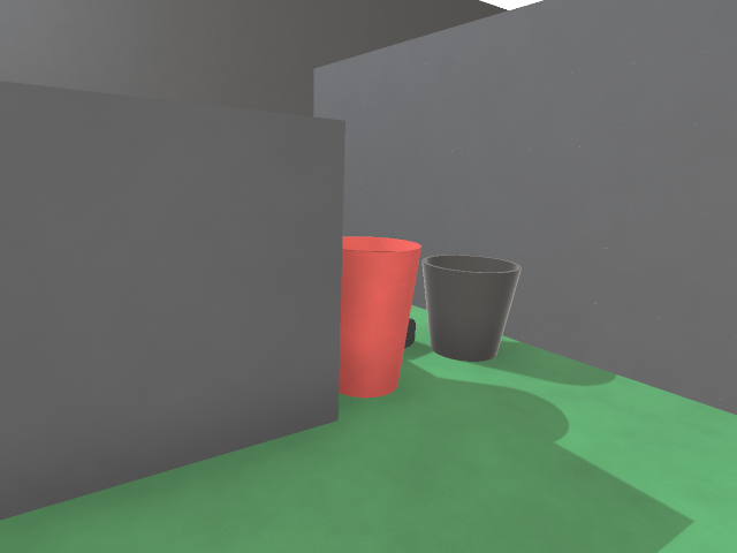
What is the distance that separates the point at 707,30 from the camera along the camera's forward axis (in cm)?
48.9

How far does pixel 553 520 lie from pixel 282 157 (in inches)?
8.06

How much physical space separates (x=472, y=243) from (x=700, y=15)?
399 mm

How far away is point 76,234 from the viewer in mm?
181

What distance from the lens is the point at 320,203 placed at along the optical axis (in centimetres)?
23.7

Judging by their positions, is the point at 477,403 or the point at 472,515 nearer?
the point at 472,515

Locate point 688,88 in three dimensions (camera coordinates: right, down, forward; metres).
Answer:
(0.355, -0.209, 0.508)

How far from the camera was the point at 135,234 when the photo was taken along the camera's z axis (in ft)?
0.632

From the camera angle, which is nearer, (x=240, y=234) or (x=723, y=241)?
(x=240, y=234)

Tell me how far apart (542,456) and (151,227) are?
0.225 metres

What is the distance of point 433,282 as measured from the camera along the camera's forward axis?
363mm

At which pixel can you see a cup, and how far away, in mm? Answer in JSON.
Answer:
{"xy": [468, 304], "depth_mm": 350}

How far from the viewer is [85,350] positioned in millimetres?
191

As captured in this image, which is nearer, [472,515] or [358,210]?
[472,515]

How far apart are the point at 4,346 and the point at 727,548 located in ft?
0.976

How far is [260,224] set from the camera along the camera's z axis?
22.2cm

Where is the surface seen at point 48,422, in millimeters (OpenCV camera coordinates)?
(-132, 60, 189)

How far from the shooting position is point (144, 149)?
18.8cm
